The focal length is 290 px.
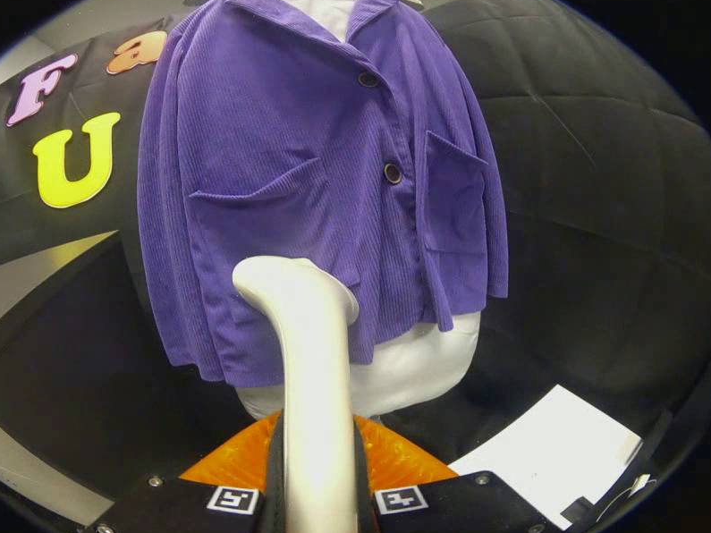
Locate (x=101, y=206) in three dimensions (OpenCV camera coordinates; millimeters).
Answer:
(-682, -217, 565)

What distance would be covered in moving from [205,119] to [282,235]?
5.94 inches

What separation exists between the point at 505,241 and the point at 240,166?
35.8 cm

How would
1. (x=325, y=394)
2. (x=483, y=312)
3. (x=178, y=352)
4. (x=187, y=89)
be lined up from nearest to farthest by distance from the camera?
(x=325, y=394) → (x=187, y=89) → (x=178, y=352) → (x=483, y=312)

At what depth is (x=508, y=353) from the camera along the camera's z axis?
757mm

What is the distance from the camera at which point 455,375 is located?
391mm

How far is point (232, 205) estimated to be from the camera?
23.2 centimetres

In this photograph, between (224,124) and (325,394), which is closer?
(325,394)

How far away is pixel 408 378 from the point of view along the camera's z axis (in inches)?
13.61

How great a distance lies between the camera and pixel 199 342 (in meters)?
0.259

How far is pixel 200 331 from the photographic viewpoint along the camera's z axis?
0.836ft

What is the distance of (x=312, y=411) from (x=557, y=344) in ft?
2.524

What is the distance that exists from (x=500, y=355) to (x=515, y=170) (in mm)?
609

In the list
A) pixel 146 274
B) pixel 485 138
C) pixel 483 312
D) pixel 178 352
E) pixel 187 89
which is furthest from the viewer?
pixel 483 312

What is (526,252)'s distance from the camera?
2.242ft

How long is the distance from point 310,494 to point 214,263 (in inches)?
8.80

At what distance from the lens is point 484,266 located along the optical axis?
35.6cm

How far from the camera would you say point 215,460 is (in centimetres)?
7.6

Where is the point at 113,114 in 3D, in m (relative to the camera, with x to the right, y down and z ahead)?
(-0.663, -0.540, 0.508)

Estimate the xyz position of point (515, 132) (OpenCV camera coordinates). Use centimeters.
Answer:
(43.5, -41.2, 61.4)

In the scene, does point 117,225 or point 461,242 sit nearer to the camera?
point 461,242

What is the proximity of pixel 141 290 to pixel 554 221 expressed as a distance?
3.665 feet

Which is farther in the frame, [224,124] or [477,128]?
[477,128]
